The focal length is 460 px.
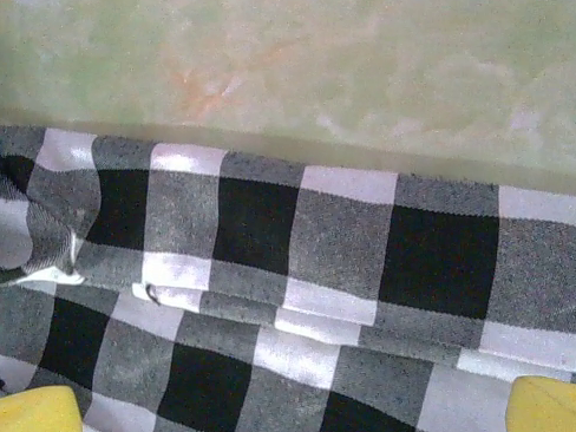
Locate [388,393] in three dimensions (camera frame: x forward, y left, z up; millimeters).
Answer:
(195, -43, -76)

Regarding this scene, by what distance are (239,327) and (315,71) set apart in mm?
122

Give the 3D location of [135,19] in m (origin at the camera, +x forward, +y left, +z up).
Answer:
(0.229, 0.077, 0.098)

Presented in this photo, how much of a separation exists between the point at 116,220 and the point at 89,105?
6.7 cm

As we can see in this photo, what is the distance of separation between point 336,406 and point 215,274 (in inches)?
3.16

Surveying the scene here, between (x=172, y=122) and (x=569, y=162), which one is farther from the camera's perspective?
(x=172, y=122)

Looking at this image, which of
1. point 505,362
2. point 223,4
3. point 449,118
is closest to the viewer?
point 505,362

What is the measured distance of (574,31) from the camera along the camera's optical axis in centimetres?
17.8

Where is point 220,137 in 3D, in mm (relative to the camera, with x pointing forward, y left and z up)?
(220, 32, 37)

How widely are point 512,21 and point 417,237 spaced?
9.5 cm

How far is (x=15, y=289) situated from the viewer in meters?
0.25

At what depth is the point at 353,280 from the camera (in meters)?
0.18

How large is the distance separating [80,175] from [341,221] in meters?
0.14

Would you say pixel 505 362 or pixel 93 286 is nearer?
pixel 505 362

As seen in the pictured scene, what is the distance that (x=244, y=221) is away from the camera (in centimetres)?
19.8

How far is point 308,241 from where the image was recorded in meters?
0.19

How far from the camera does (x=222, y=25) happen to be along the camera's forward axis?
21.7 centimetres

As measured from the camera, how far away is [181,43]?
223mm

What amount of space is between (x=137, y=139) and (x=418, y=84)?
5.40 inches

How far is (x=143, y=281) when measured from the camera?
21.6cm

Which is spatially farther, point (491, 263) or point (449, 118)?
point (449, 118)

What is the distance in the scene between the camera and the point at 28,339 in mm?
250

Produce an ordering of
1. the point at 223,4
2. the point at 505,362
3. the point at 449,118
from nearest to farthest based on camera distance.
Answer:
the point at 505,362 < the point at 449,118 < the point at 223,4
